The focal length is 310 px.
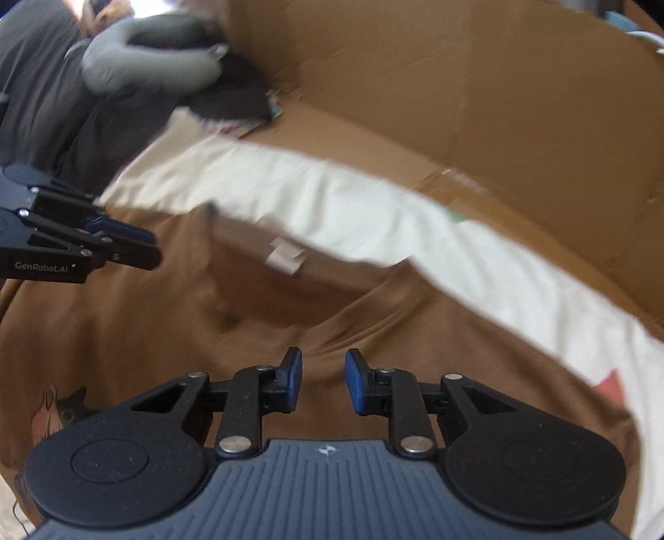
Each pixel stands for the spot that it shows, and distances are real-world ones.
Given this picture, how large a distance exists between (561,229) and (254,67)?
0.545 m

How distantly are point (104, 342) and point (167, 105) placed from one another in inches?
12.65

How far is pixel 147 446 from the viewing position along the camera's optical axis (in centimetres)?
4.9

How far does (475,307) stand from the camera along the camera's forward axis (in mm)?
199

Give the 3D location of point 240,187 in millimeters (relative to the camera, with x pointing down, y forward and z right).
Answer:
(-99, 296, -92)

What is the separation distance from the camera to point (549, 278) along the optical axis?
0.662 ft

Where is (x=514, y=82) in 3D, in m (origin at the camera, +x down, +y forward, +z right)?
(-0.177, 0.192, 0.161)

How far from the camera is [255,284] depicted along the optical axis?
0.220 m

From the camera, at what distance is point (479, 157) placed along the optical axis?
0.278 meters

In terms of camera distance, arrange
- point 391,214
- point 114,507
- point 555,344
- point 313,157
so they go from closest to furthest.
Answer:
point 114,507 < point 555,344 < point 391,214 < point 313,157

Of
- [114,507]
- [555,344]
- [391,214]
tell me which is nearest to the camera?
[114,507]

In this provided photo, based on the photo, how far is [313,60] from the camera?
0.378 meters

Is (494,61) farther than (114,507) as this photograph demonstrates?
Yes

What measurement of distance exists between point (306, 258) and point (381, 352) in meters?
0.091

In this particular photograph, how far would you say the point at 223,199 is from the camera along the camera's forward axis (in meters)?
0.290

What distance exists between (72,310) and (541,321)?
1.329ft

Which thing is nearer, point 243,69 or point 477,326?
point 477,326

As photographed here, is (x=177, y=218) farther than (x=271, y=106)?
No

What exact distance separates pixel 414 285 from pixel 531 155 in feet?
0.591

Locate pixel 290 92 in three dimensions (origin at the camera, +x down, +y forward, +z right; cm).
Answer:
(-34.2, 47.1, -7.2)

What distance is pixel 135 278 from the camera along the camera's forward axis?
0.233 m

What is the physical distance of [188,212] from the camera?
277 mm

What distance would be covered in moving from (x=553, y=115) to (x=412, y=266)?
18.8cm
